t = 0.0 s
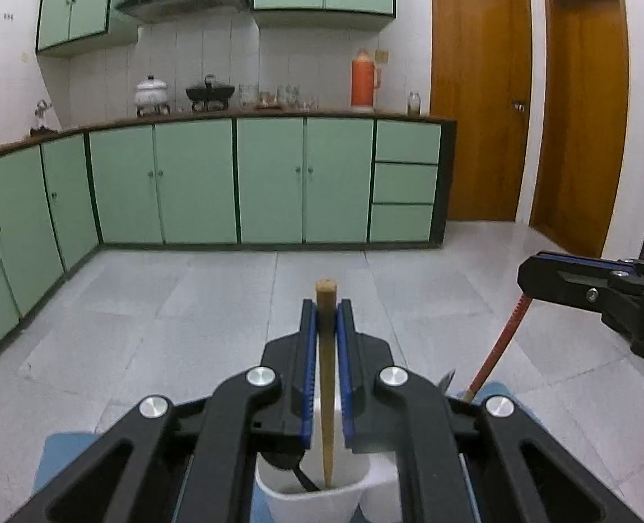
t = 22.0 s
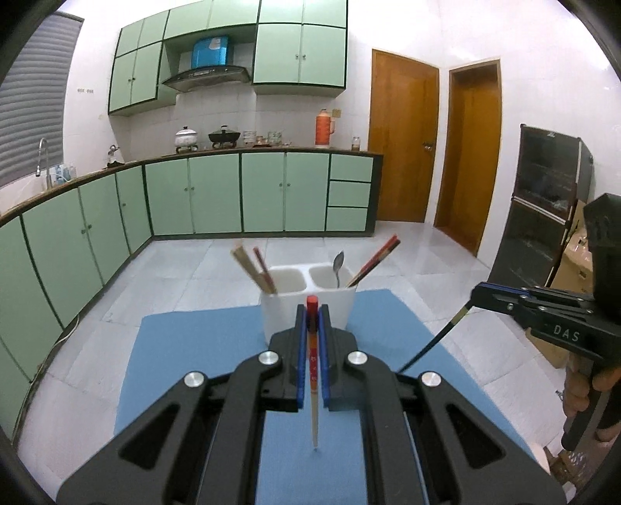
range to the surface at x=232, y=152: 5.7 feet
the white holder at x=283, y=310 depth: 1.1 feet
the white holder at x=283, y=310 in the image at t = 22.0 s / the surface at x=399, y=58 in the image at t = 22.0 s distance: 9.7 feet
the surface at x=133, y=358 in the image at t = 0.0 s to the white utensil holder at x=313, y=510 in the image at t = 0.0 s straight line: 3.8 feet
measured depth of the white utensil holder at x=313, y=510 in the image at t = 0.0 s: 0.6 feet
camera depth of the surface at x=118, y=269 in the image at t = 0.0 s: 5.6 feet
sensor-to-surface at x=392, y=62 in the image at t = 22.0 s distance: 6.2 feet
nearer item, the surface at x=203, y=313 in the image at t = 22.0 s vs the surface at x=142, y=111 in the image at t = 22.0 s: the surface at x=203, y=313 in the image at t = 22.0 s
